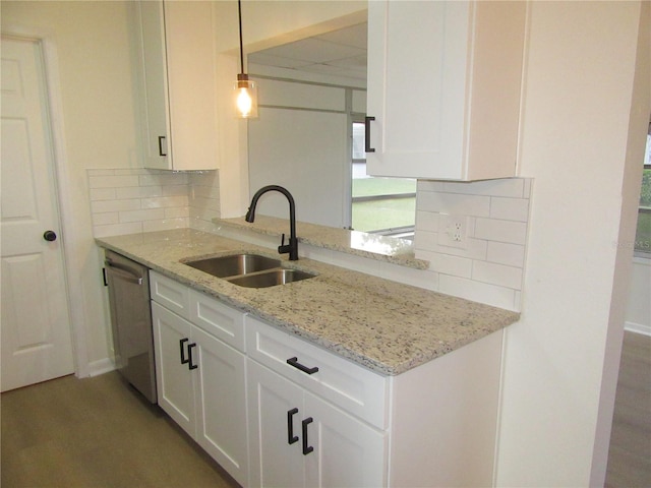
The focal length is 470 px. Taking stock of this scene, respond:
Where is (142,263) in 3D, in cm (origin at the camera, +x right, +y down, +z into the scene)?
(-97, 11, 249)

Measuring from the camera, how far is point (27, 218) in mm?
2828

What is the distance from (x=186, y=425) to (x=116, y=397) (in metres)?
0.77

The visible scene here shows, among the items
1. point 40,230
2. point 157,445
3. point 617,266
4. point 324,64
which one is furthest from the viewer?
point 324,64

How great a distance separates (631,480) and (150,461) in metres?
2.23

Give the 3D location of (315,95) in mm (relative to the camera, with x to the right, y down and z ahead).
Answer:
(-97, -1502, 4738)

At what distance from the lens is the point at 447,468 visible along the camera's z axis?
156cm

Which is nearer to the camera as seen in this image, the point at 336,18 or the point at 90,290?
the point at 336,18

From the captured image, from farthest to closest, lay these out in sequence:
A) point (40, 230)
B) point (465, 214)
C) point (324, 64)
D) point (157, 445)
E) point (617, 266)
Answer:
point (324, 64)
point (40, 230)
point (157, 445)
point (465, 214)
point (617, 266)

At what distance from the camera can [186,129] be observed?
9.28 ft

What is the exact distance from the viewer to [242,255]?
8.91ft

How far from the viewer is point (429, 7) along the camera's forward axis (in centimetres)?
141

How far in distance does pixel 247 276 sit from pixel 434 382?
46.0 inches

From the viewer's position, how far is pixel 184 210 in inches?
134

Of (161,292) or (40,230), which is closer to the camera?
(161,292)

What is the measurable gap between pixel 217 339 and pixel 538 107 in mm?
1506

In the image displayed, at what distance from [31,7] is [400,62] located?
91.1 inches

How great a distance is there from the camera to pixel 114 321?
2977 mm

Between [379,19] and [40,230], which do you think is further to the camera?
[40,230]

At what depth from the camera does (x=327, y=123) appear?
4887 millimetres

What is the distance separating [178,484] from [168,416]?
58cm

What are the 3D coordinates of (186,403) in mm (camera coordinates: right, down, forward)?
(-683, 783, 2312)

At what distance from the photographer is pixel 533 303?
5.35 ft
